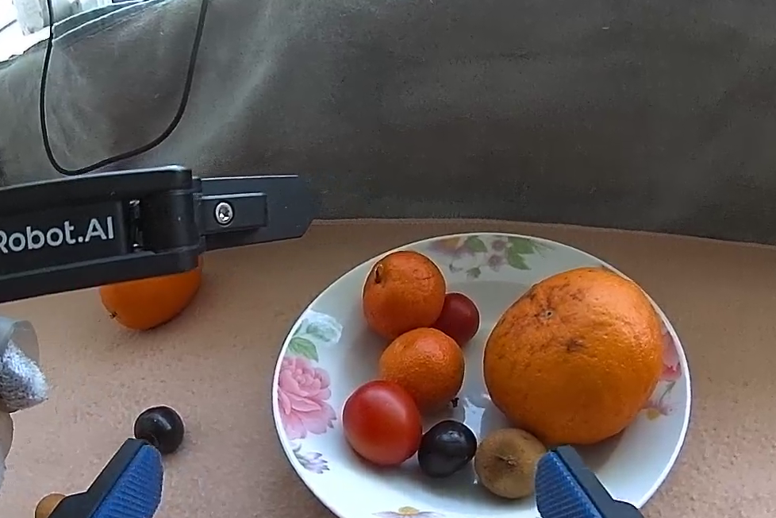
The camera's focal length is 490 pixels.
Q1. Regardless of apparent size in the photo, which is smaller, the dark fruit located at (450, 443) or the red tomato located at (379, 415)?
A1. dark fruit

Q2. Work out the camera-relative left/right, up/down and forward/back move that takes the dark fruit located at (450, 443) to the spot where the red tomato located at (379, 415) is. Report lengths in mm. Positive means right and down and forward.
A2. -27, -11, 2

